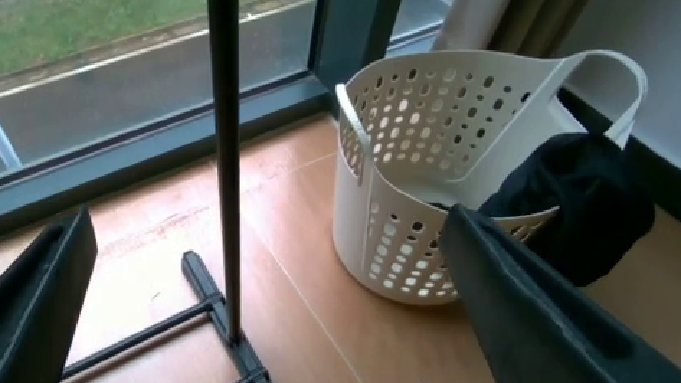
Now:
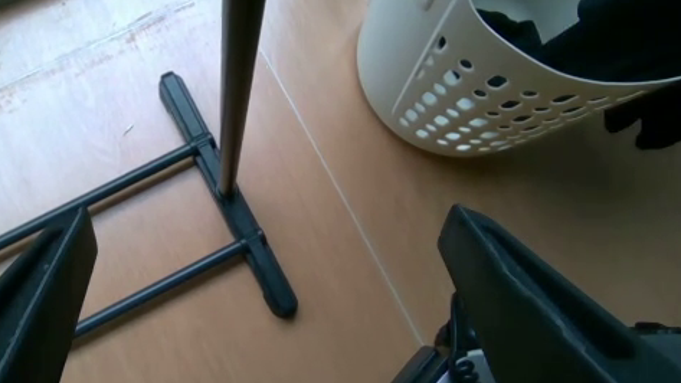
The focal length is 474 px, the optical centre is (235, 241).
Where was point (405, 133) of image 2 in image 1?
[376, 286]
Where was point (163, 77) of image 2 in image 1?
[185, 254]
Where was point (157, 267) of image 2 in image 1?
out of view
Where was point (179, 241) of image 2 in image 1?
out of view
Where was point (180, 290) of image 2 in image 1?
out of view
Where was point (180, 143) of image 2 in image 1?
[197, 301]
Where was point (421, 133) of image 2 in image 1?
[387, 283]
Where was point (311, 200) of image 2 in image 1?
[306, 347]
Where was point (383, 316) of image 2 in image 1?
out of view
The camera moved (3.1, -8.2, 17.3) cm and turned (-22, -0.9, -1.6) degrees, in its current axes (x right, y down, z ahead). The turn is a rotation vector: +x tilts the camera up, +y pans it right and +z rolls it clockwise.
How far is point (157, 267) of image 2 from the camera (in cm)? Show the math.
Match in image 1: out of view, so can't triangulate
Estimated depth ~ 69.9 cm
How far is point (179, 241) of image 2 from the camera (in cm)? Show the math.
Match in image 1: out of view, so can't triangulate
Estimated depth ~ 71.5 cm
